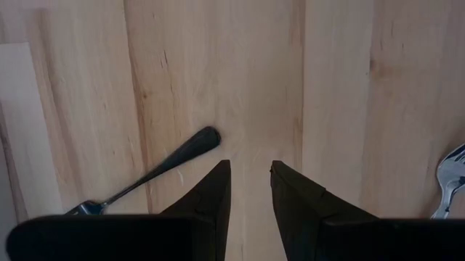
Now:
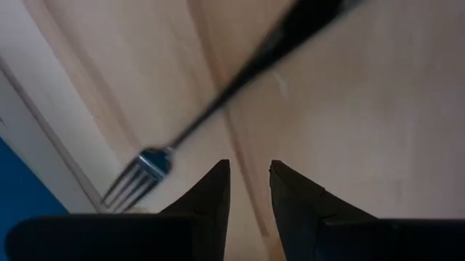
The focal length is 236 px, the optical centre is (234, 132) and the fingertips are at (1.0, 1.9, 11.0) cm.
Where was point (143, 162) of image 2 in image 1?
[82, 210]
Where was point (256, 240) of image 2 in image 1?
out of view
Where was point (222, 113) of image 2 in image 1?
[145, 186]
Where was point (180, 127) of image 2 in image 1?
[117, 190]
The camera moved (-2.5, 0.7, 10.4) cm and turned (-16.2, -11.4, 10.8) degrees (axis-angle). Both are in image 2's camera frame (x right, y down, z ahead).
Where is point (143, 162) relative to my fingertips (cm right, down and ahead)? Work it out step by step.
In image 1: (82, 210)
Lens distortion: small, but the parallax is too slight for a reliable depth
Estimated depth ~ 16.7 cm
Right of the camera = (x - centre x) * depth / focal length = (143 - 234) * 16.7 / 236 = -6.4 cm
Down from the camera = (y - centre y) * depth / focal length = (162 - 132) * 16.7 / 236 = 2.1 cm
From the fingertips = (right, down, depth) - fingertips = (-6.4, 2.1, 16.7) - (1.0, 1.9, 11.0) = (-7.4, 0.2, 5.7) cm
Between the fingers? no
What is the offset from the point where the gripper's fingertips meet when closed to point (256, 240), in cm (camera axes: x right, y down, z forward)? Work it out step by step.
In image 1: out of view, so can't triangulate
Estimated depth ~ 18.1 cm
Right of the camera = (x - centre x) * depth / focal length = (256 - 234) * 18.1 / 236 = 1.7 cm
Down from the camera = (y - centre y) * depth / focal length = (240 - 132) * 18.1 / 236 = 8.3 cm
From the fingertips = (right, down, depth) - fingertips = (1.7, 8.3, 18.1) - (1.0, 1.9, 11.0) = (0.7, 6.4, 7.1) cm
Between the fingers? no
